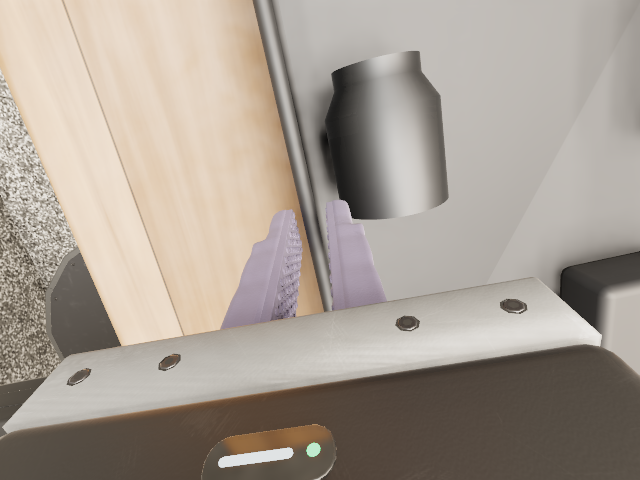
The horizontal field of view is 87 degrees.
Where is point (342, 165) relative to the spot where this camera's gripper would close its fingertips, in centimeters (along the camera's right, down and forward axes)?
(1.7, -3.6, 1.5)

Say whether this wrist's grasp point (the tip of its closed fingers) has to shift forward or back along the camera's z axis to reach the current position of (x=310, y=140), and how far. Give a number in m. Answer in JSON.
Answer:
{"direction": "forward", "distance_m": 0.058}

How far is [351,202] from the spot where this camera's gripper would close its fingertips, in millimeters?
34

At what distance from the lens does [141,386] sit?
6.7 cm

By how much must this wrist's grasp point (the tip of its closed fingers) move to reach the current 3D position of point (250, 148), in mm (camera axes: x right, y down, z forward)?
(-48, -60, 65)

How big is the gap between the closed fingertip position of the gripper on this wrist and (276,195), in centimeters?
8.7

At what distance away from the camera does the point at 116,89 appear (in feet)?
0.762

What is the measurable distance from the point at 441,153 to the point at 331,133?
0.213 ft

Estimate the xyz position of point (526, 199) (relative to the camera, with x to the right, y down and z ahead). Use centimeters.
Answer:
(16.5, -3.2, 26.9)

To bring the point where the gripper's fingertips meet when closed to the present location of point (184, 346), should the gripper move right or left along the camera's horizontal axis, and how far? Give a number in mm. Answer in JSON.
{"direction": "left", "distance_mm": 27}

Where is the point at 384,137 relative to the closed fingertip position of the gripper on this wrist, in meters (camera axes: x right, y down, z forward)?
(0.038, -0.047, -0.006)

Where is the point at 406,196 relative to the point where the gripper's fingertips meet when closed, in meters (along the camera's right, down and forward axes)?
(0.052, -0.016, 0.004)

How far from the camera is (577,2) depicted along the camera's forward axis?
0.746ft

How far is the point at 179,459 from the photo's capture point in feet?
0.164

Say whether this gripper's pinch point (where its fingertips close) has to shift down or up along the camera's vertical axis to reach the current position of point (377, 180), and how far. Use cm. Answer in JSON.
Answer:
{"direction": "up", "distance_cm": 2.5}

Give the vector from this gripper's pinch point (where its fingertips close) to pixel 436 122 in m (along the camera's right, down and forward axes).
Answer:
(0.068, -0.057, 0.001)

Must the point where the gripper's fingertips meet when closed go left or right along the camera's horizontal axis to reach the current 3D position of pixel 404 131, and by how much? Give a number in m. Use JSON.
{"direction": "right", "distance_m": 0.048}

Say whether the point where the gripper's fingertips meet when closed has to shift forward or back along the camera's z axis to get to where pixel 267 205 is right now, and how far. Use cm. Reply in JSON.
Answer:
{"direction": "forward", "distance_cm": 7.9}

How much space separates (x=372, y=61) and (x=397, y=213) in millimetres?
82

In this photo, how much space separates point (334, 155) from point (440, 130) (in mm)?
62
